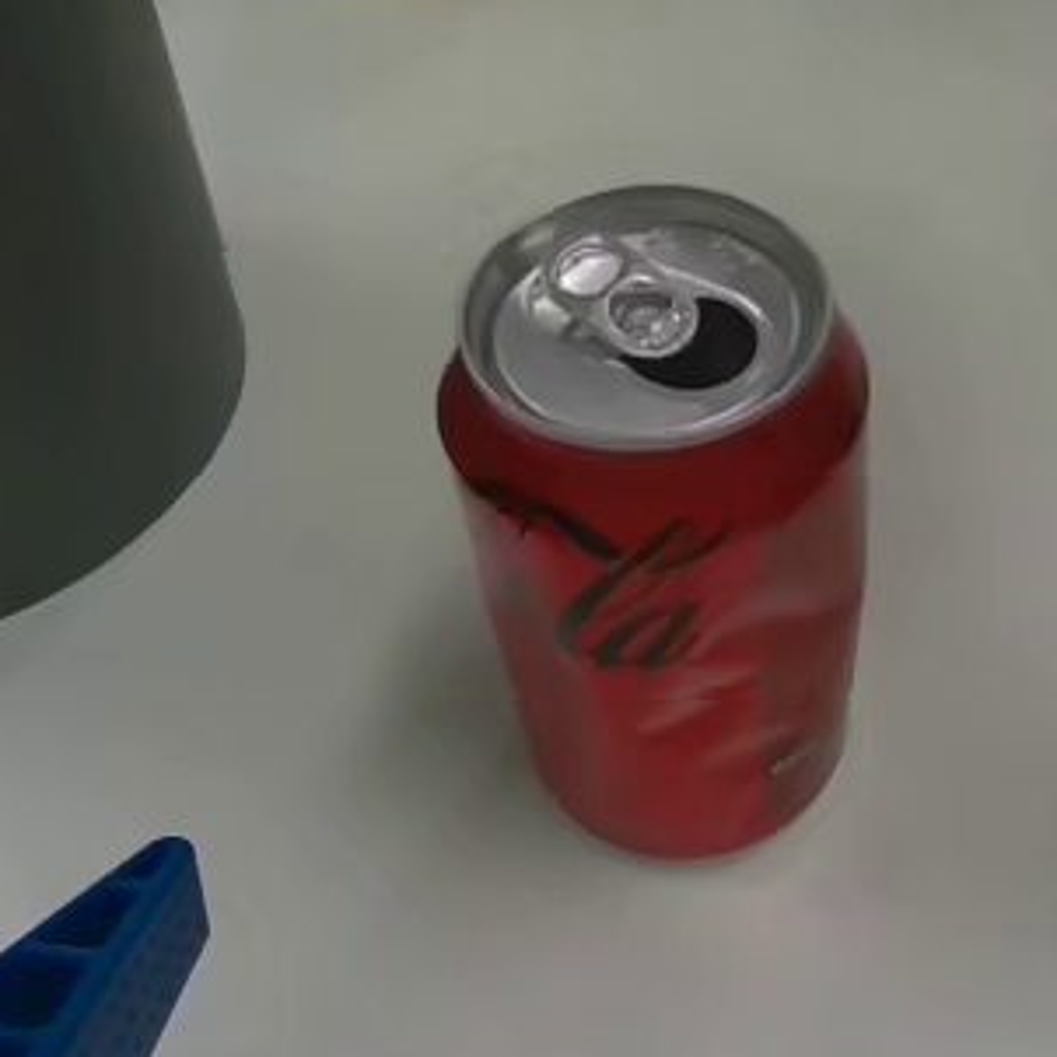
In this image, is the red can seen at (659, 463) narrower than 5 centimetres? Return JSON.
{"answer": false}
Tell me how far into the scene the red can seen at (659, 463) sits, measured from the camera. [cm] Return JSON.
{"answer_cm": 19.0}
